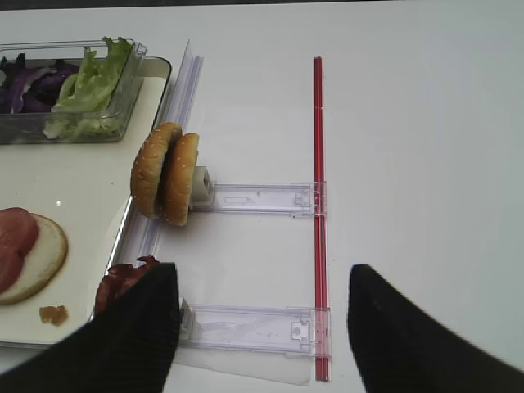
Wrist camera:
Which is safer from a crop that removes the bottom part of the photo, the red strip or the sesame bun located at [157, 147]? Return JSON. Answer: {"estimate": "the sesame bun"}
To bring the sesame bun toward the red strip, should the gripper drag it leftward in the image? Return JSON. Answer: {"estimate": "no"}
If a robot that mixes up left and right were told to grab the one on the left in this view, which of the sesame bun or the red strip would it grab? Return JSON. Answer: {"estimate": "the red strip"}
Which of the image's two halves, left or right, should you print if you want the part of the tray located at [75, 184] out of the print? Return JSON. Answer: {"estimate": "right"}
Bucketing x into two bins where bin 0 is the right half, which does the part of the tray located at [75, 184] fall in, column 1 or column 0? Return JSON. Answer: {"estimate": "column 1"}
